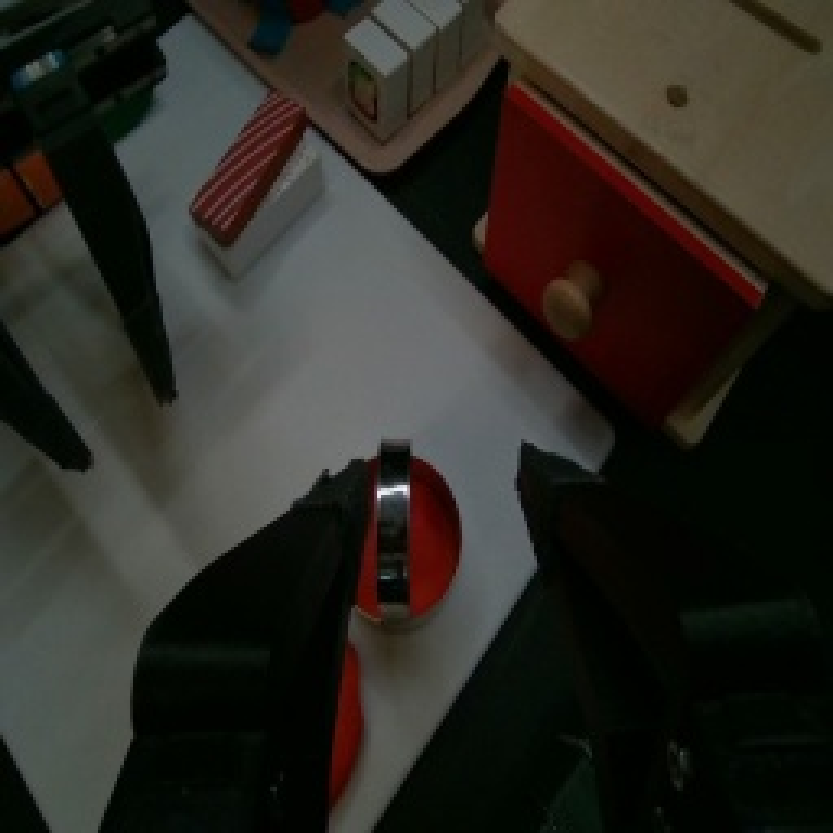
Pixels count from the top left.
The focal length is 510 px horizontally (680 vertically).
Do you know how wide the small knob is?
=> Something like 22 mm.
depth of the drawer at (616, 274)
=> I'd say 213 mm.
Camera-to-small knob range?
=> 218 mm, roughly.
